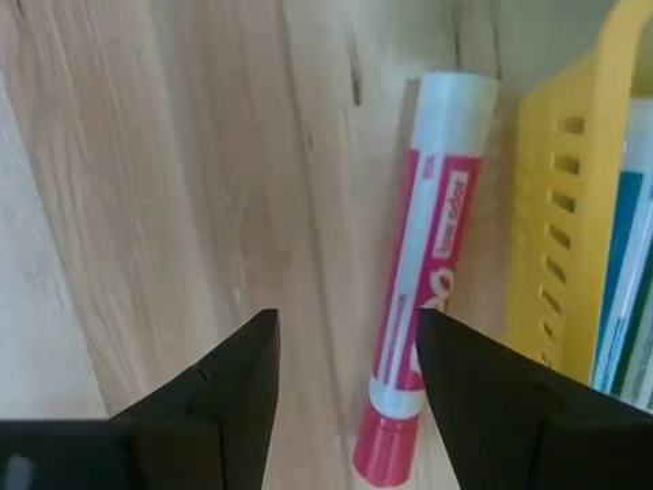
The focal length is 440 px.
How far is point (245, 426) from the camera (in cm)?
7.2
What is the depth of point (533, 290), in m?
0.105
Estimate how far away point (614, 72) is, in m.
0.067
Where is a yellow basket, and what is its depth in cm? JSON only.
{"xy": [574, 109], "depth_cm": 7.9}
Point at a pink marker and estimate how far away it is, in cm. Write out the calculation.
Position in the image: (457, 94)
Edge pixels: (392, 274), (452, 286)
Apparent span = sqrt((452 - 392)^2 + (286 - 274)^2) = 61 px
True span ≈ 1.5 cm
Depth = focal length * true span / apparent span = 440 * 1.5 / 61 = 10.8 cm
